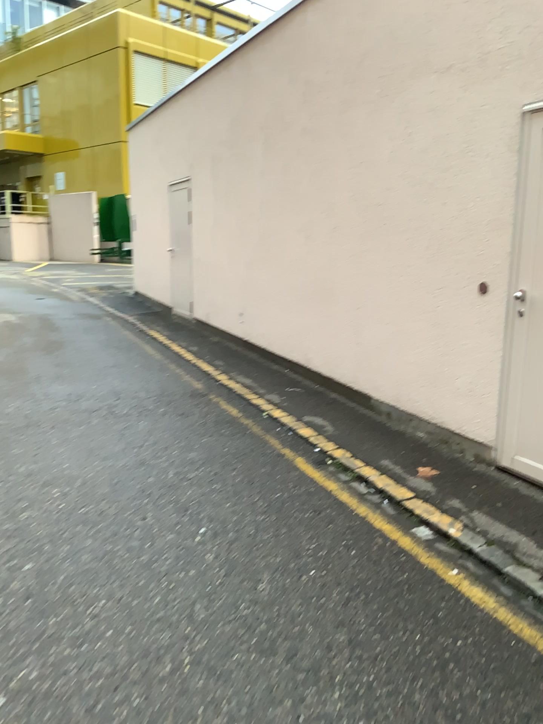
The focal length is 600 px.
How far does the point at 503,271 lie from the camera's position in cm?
350

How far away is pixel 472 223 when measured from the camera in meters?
3.69

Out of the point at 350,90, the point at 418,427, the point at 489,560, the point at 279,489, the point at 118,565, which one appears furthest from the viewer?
the point at 350,90

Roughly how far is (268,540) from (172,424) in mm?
1783

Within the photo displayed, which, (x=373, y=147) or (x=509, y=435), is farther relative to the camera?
(x=373, y=147)

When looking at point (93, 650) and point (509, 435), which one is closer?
point (93, 650)

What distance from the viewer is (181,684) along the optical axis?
76.5 inches

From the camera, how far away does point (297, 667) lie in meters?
2.05

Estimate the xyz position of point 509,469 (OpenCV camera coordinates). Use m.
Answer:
(1.43, 0.69, 3.59)

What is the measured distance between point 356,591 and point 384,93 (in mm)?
3511

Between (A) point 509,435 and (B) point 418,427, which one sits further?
(B) point 418,427

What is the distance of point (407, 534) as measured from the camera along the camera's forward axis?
303cm

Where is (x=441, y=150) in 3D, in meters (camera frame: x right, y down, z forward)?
(1.11, -1.33, 3.91)

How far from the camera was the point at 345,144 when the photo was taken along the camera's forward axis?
490 cm

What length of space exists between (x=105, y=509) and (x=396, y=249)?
2.72 m

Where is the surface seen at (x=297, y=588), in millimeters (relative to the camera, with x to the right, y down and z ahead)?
(112, 982, 2520)

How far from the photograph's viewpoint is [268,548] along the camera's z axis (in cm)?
283

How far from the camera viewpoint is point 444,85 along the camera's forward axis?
385 centimetres

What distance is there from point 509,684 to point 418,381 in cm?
244

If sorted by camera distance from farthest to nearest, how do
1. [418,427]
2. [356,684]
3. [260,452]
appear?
[418,427] → [260,452] → [356,684]

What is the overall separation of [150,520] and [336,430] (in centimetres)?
183

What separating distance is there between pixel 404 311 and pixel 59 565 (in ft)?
9.42

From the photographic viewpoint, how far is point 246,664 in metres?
2.05
